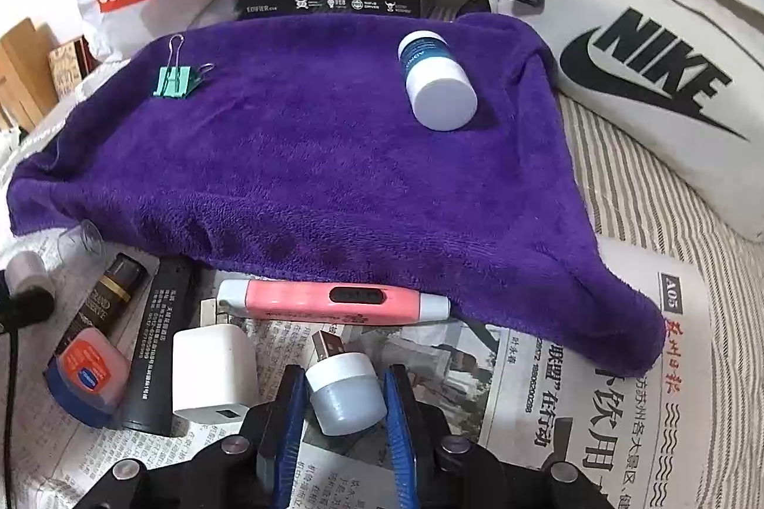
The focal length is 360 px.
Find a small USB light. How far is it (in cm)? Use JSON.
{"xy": [344, 393], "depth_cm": 10.4}
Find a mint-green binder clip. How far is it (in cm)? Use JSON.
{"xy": [177, 79], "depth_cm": 23.1}
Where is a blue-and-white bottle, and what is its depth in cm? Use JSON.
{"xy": [435, 81], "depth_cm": 16.0}
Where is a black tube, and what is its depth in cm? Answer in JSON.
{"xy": [159, 349], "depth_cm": 12.9}
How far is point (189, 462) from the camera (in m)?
0.068
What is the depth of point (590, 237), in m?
0.103
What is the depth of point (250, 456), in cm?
7.3
